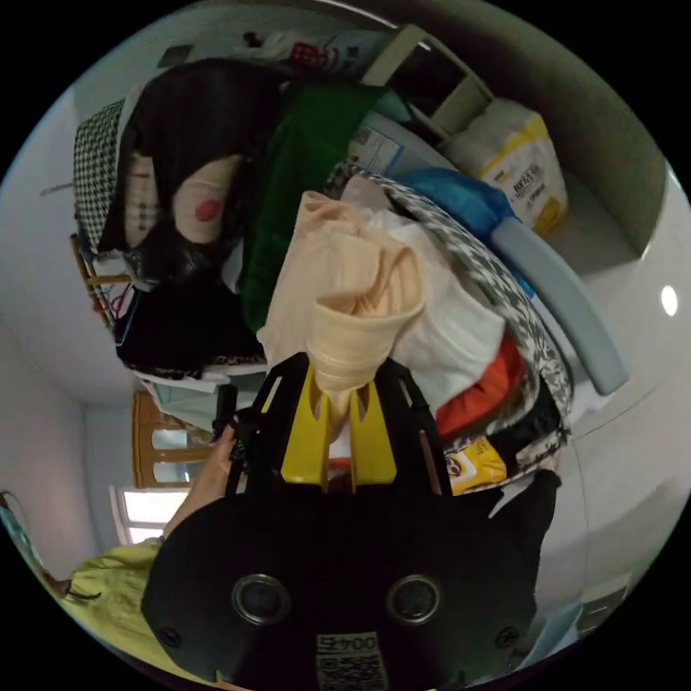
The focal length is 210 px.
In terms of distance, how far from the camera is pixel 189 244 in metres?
0.408

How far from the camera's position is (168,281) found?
48.6cm

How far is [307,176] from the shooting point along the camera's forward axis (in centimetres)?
30.4

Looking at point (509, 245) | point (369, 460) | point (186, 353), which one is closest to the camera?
point (369, 460)

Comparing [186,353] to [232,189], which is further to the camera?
[186,353]

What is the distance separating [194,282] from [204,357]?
29.9 centimetres

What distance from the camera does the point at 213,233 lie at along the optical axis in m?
0.417

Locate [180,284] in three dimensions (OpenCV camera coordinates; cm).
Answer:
(-49.1, -18.8, 50.8)

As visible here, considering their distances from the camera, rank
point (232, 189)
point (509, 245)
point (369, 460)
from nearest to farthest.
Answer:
point (369, 460) → point (509, 245) → point (232, 189)

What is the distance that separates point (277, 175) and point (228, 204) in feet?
0.549

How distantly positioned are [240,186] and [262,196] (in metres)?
0.082

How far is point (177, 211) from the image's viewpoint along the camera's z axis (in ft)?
1.070

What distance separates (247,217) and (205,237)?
4.66 inches

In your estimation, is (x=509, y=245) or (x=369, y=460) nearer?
(x=369, y=460)

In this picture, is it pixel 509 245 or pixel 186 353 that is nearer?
pixel 509 245

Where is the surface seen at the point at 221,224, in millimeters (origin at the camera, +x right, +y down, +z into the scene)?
(-295, -294, 410)

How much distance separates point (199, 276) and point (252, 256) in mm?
211

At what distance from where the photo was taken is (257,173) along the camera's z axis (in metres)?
0.334

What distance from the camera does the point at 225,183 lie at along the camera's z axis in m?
0.326

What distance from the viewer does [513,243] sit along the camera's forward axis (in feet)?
0.871

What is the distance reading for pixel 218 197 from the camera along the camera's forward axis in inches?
13.55

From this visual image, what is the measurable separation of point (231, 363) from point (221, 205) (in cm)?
58.3

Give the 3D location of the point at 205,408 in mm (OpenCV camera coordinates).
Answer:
(-807, 353, 1025)
